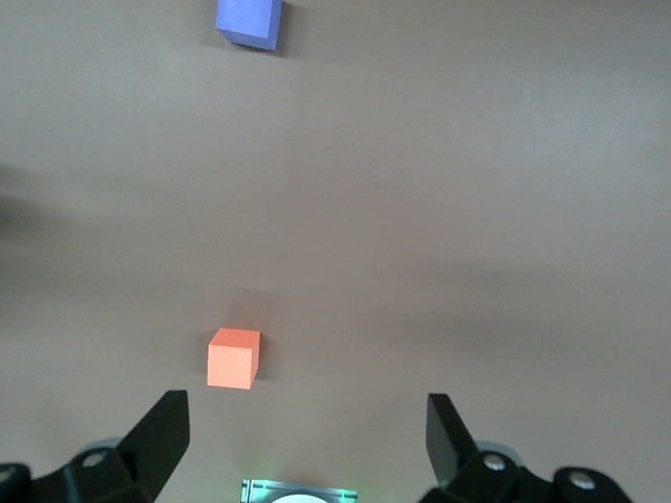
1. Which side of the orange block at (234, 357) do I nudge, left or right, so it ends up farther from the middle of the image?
right
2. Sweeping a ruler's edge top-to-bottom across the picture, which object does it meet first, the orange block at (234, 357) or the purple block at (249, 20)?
the purple block
